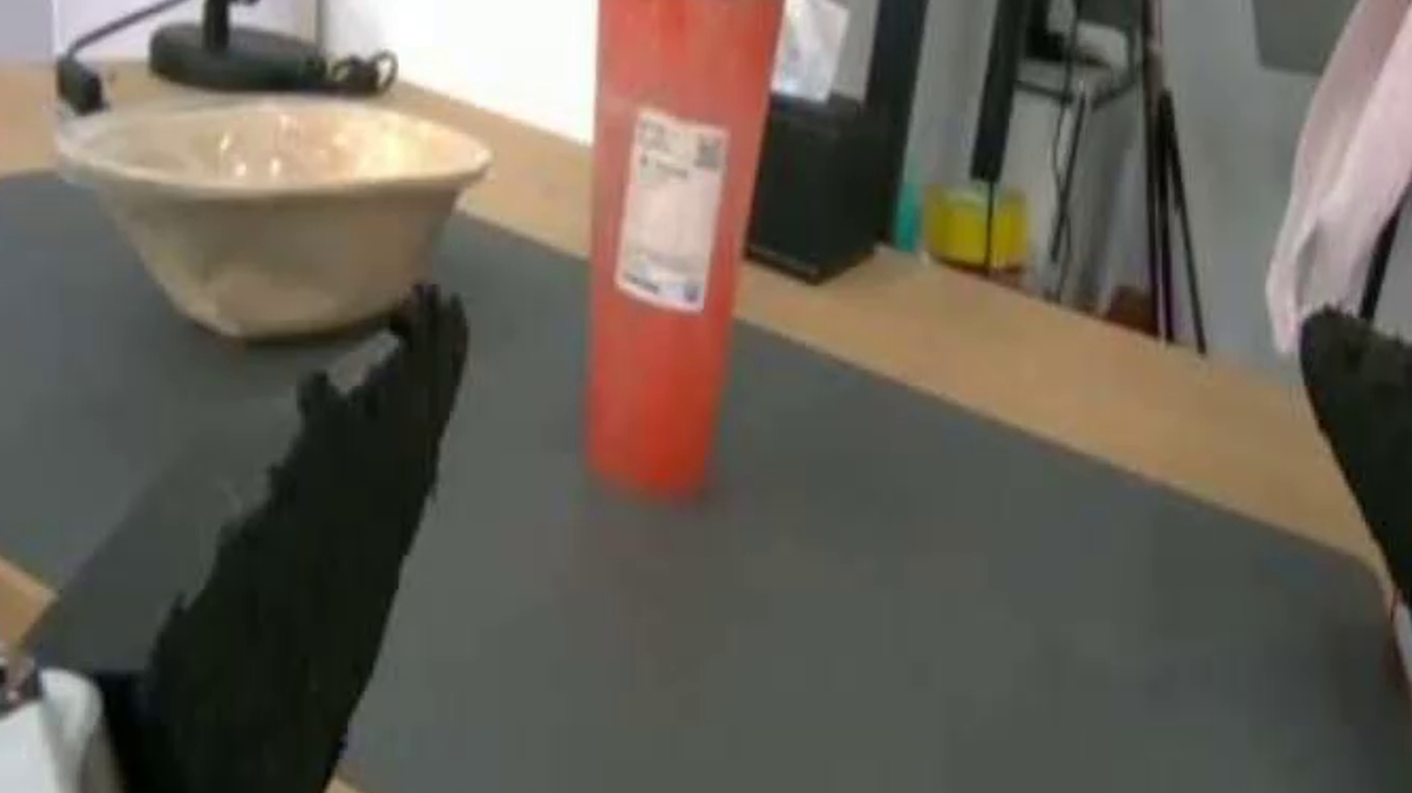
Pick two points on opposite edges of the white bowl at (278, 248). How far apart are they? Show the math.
Real size ≈ 12.5 cm
Opposite edges: (271, 100), (283, 336)
Size in pixels = √((283 - 271)² + (336 - 100)²) = 236 px
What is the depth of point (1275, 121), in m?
2.541
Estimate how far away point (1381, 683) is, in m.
0.439
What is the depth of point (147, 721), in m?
0.069
